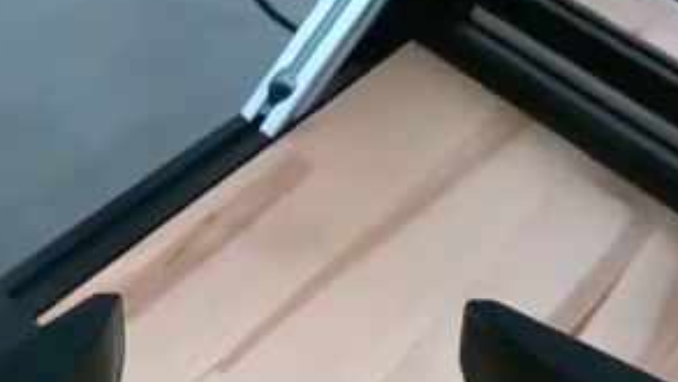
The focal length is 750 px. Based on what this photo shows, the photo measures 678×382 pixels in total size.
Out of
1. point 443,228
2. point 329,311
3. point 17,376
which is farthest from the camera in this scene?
point 443,228

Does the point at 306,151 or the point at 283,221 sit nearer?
the point at 283,221

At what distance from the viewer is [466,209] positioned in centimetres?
33.3

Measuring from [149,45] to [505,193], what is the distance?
46.69 inches

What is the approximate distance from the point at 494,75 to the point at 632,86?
7.2 centimetres

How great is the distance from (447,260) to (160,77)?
1.138 meters

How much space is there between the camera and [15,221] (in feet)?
3.568

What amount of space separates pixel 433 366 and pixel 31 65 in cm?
121.8

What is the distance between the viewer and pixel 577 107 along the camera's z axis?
370 mm

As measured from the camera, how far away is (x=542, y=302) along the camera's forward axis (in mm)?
312

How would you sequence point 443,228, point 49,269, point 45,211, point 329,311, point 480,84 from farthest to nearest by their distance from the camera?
1. point 45,211
2. point 480,84
3. point 443,228
4. point 329,311
5. point 49,269

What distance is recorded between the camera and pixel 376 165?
1.107 ft

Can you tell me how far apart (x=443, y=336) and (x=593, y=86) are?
16.6 cm

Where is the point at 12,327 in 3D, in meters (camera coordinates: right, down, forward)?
(-0.108, 0.046, 0.235)

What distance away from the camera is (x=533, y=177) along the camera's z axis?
14.00 inches

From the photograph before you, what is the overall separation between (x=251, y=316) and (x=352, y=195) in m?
0.076

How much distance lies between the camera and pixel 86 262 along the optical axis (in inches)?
10.55

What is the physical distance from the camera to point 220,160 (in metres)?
0.316

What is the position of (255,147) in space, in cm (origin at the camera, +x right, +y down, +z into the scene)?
(-3.7, -1.9, 32.7)

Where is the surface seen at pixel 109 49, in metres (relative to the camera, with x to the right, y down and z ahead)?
(-0.435, -0.268, 1.376)

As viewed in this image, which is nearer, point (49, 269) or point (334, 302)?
point (49, 269)

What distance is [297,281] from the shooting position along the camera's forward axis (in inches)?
11.34

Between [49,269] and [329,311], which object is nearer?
[49,269]
